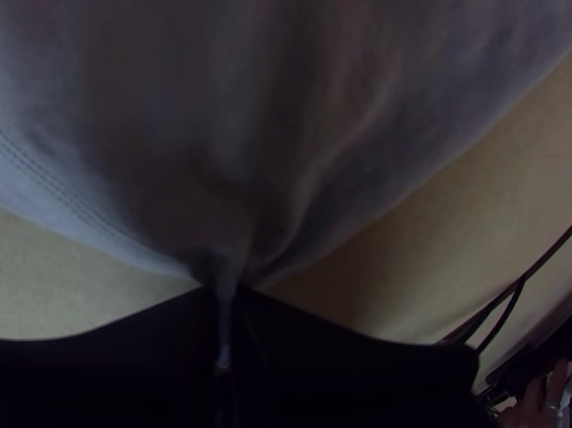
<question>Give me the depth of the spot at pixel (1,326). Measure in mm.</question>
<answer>105 mm</answer>
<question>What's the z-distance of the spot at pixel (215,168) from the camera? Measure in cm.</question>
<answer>9.0 cm</answer>
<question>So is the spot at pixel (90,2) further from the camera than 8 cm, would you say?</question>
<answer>no</answer>
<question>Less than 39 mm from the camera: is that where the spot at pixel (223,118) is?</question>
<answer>no</answer>
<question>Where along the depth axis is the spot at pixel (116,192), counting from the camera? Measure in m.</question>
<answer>0.084 m</answer>
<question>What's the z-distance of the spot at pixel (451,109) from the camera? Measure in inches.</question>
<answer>3.9 in</answer>
